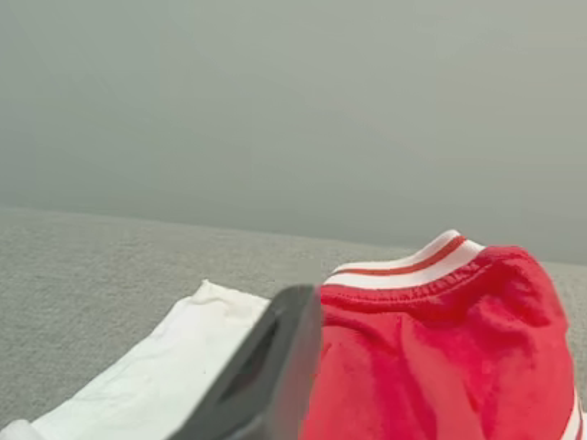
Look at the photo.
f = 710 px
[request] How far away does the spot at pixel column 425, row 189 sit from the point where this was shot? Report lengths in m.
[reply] Roughly 0.601 m from the viewpoint.
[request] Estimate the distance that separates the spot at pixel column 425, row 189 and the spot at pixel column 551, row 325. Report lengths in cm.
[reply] Somewhere around 36.2 cm.
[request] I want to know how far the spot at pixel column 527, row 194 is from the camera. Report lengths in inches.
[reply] I'd estimate 22.3 in.
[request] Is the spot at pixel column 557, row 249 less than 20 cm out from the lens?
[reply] no
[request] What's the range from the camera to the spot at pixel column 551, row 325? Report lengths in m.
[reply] 0.245 m or so.
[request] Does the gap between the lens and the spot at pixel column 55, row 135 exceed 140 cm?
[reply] no
